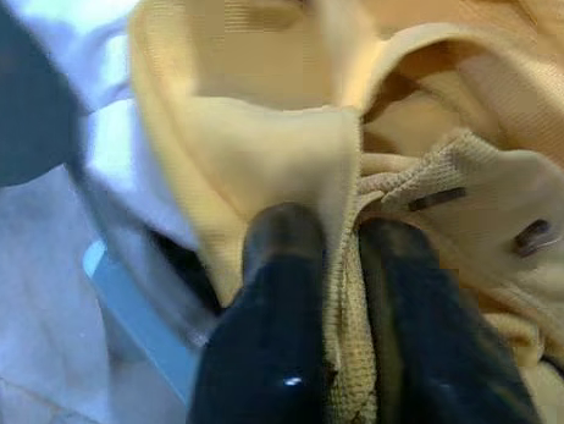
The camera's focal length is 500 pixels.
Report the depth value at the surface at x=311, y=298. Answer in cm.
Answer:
6.4 cm
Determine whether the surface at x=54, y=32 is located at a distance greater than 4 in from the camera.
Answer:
Yep
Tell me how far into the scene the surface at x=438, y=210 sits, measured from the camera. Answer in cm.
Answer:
9.5 cm
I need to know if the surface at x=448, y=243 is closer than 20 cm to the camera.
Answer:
Yep
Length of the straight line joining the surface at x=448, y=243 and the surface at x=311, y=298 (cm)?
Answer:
4.9 cm
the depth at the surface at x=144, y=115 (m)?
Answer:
0.127 m
